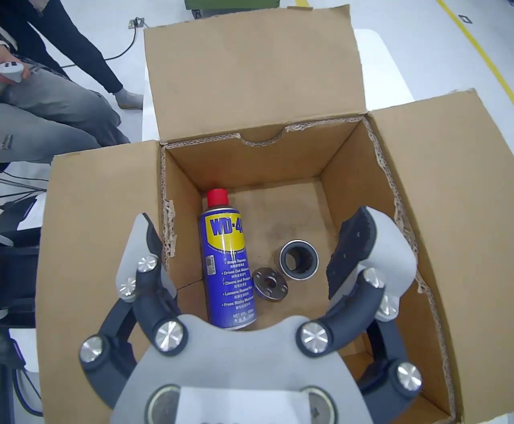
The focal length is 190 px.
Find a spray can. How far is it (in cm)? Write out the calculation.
Position in the image: (226, 261)
Opposite edges: (202, 261), (247, 256)
Span in the image = sqrt((247 - 202)^2 + (261 - 256)^2) = 45 px
True span: about 6.1 cm
Distance from the camera = focal length * true span / span in the image = 190 * 6.1 / 45 = 25.8 cm
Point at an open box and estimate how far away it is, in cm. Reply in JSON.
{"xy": [257, 73], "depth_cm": 19.9}
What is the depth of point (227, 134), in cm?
20.7
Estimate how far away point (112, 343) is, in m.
0.067
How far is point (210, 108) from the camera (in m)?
0.201
